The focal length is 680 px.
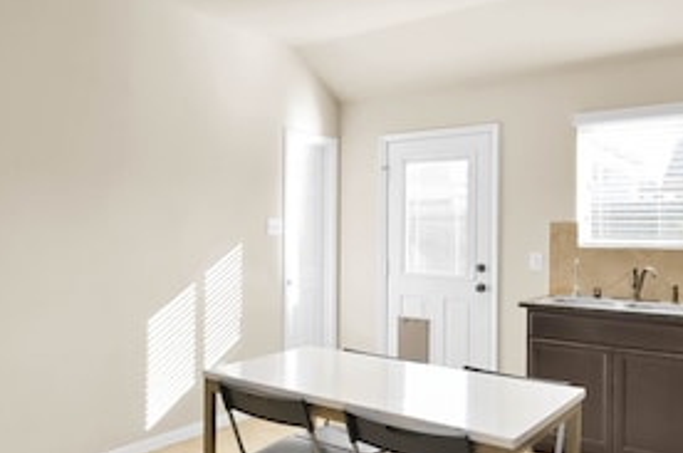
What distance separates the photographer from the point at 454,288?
531cm

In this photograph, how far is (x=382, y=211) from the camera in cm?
561

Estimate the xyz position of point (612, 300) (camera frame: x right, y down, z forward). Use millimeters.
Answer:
(1637, 466, 4603)

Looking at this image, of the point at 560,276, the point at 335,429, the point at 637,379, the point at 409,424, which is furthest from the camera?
the point at 560,276

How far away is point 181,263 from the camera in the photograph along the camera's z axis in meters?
4.28

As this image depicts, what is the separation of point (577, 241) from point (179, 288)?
265cm

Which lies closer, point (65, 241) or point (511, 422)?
point (511, 422)

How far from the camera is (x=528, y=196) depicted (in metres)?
5.00

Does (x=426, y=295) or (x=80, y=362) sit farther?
(x=426, y=295)

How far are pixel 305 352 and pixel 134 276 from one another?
131 cm

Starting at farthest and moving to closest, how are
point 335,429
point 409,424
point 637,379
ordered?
point 637,379, point 335,429, point 409,424

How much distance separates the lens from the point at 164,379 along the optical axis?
13.7ft

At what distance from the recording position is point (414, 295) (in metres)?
5.47

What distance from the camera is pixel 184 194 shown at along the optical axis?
429 centimetres

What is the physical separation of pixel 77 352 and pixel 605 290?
10.9ft

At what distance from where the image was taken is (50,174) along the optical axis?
3437 millimetres

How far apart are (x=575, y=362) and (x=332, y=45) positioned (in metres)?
2.72

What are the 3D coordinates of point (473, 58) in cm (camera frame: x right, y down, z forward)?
(86, -115, 490)

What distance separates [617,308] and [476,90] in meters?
1.86

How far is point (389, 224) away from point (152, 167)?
2193 mm

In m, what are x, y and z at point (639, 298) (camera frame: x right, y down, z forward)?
(1.78, 0.44, 4.56)

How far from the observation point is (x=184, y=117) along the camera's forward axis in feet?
14.0

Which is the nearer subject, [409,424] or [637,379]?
[409,424]
